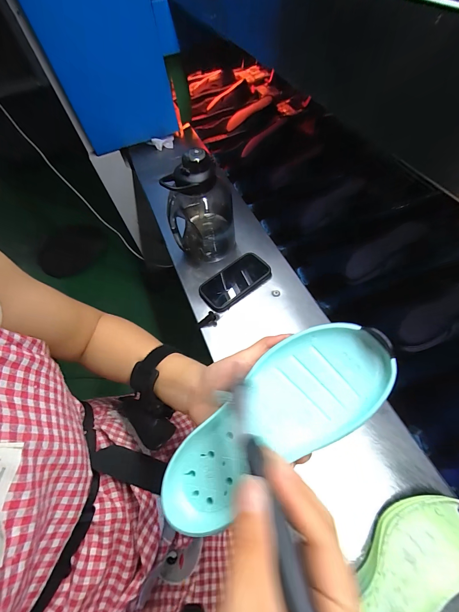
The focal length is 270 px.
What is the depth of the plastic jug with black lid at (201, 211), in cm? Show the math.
Endpoints: (190, 149), (214, 261)
True size ~ 23.9 cm
Size in pixels = sqrt((214 - 190)**2 + (261 - 149)**2) = 115 px
Depth = focal length * true size / size in pixels = 270 * 23.9 / 115 = 56.1 cm
